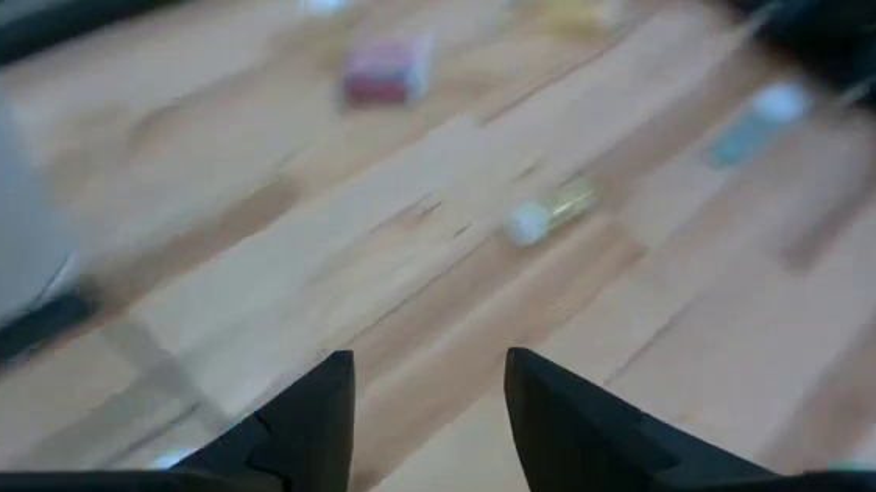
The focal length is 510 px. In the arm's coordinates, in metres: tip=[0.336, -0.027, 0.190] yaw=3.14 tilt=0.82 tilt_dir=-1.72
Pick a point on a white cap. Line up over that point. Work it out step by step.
White cap: at (781, 101)
Where the gripper would land: (350, 471)
Offset right in the picture ~ 0.304 m
Offset up in the picture ~ 0.251 m
Picture right, in the arm's axes = (cos(yaw), sin(yaw)) = (cos(3.14), sin(3.14)) = (-1.000, 0.002)
Picture up, in the arm's axes = (-sin(yaw), cos(yaw)) = (-0.002, -1.000)
Move = offset right * picture right + offset up * picture up = 0.304 * (-1.000, 0.002) + 0.251 * (-0.002, -1.000) = (-0.305, -0.250) m
Goal = tip + move = (0.336, -0.027) + (-0.305, -0.250) = (0.031, -0.277) m
Distance to move = sqrt((-0.305)**2 + (-0.250)**2) = 0.394 m
Lined up before moving (within 0.02 m)? 0.394 >= 0.02, so no
